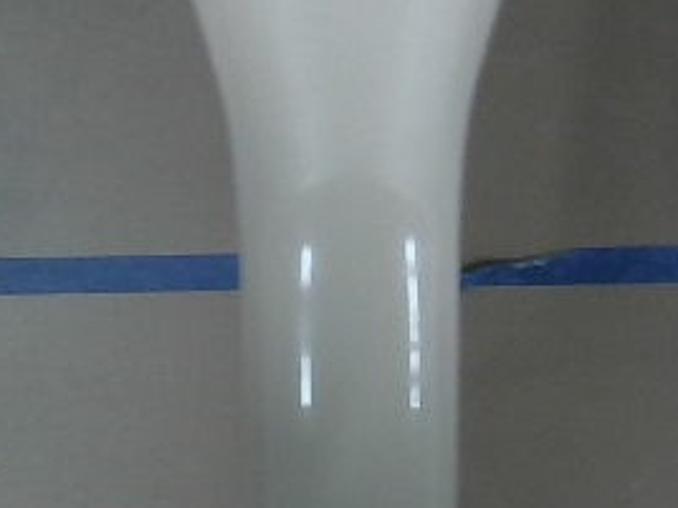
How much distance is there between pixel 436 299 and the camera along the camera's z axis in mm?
133

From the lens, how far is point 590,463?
12.33 inches

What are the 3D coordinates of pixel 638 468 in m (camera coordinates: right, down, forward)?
(0.079, 0.057, 0.314)

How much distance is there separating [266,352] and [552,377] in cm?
18.3

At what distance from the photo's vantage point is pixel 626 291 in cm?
29.3

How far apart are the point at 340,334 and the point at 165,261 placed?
0.543 ft

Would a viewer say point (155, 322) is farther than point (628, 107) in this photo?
Yes

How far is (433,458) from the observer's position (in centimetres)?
13.4

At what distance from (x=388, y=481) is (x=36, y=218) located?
0.575ft

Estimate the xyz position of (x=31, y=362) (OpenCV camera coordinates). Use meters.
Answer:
(-0.080, 0.028, 0.299)

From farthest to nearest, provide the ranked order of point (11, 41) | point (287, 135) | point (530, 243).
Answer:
point (530, 243), point (11, 41), point (287, 135)

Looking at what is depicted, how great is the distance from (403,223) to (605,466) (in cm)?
20.4

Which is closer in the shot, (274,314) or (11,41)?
(274,314)

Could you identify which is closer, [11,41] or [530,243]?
[11,41]

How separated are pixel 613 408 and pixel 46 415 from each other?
148 mm

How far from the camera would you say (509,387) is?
30.4cm

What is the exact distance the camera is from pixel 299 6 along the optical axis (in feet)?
0.403

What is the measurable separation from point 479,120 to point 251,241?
0.499 feet

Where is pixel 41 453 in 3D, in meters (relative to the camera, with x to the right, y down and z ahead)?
(-0.080, 0.054, 0.309)

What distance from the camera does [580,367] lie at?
0.302m

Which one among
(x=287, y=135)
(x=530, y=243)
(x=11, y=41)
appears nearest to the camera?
(x=287, y=135)

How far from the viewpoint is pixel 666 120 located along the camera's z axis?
0.276m

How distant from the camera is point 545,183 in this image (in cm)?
28.2
